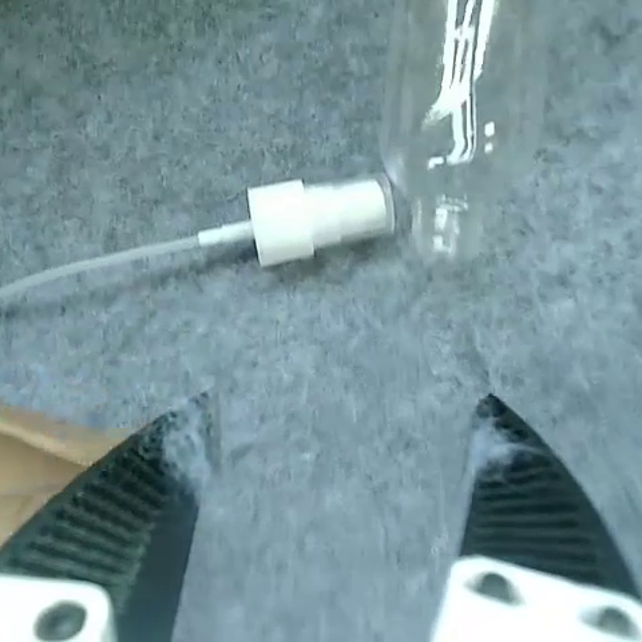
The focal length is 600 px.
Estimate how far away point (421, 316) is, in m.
0.183
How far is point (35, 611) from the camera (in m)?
0.072
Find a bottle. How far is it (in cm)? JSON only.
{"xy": [464, 96], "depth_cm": 18.4}
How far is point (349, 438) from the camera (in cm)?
18.6
